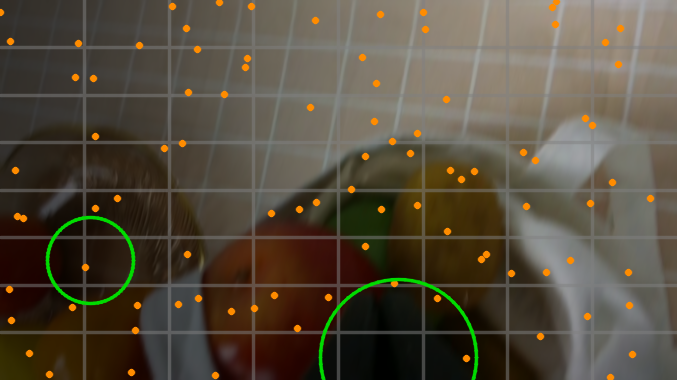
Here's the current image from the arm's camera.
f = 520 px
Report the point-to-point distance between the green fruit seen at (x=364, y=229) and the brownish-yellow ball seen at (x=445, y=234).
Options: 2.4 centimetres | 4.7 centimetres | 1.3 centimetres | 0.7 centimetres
4.7 centimetres

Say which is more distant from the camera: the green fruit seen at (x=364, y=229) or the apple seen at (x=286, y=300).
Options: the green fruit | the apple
the green fruit

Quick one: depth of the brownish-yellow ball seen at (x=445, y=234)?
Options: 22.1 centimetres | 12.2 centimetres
22.1 centimetres

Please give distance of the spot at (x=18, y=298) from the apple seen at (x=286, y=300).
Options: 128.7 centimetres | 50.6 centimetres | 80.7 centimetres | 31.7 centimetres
31.7 centimetres

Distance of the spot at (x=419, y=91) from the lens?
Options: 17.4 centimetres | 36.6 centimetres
36.6 centimetres

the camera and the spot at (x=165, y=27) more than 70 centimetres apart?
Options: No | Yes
No

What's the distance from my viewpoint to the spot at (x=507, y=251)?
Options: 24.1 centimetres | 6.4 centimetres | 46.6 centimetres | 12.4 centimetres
24.1 centimetres

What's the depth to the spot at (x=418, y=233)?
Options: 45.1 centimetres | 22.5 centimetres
22.5 centimetres

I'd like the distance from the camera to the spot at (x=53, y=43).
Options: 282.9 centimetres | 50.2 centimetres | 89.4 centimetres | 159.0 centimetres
50.2 centimetres

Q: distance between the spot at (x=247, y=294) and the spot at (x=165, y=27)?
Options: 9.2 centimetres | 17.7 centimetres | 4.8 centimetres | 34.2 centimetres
34.2 centimetres

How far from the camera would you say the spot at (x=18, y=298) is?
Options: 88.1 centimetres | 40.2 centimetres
40.2 centimetres

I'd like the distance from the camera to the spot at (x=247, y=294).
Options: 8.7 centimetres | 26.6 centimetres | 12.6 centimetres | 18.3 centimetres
18.3 centimetres

